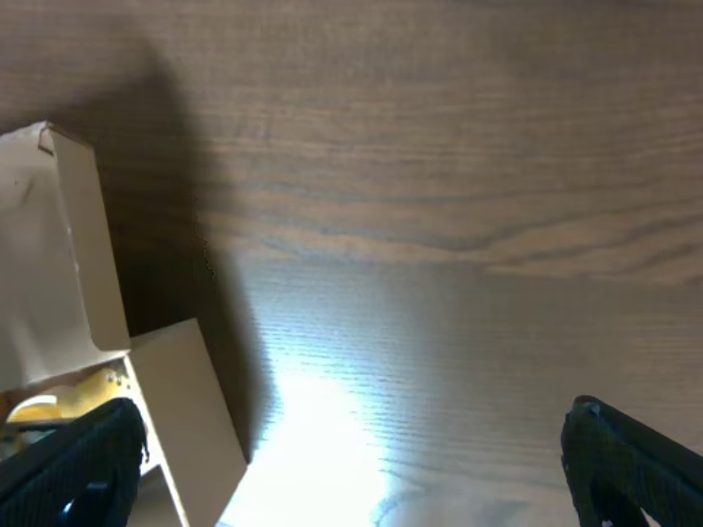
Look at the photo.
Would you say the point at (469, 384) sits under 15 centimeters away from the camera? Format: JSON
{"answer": false}
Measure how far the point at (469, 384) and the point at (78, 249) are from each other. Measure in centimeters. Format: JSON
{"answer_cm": 28.3}
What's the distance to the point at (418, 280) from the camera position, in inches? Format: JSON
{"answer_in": 14.2}
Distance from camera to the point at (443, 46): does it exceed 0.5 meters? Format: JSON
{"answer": false}
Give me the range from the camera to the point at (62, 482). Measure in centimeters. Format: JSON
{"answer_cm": 7.0}
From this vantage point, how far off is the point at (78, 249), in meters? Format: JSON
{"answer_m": 0.270}
